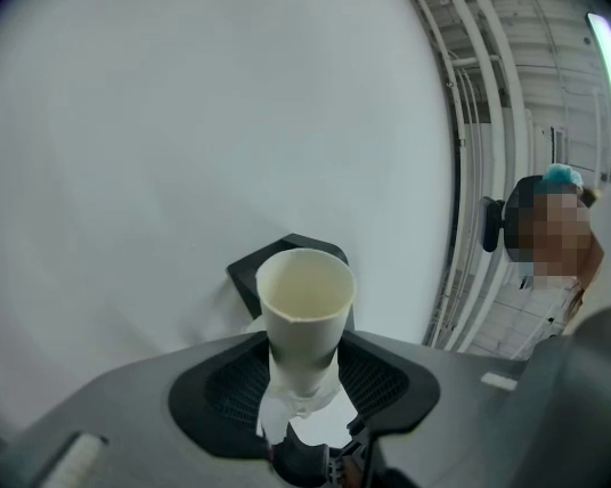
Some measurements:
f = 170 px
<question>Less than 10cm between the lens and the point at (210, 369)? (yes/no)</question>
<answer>yes</answer>
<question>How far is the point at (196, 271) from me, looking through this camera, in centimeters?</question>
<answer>approx. 18.0cm</answer>
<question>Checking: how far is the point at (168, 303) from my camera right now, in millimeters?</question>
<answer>approx. 163mm</answer>
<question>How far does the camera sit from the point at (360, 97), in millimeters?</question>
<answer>approx. 292mm</answer>
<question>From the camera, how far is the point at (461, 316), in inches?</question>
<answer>approx. 55.7in</answer>
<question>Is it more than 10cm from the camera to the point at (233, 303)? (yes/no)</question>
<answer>yes</answer>
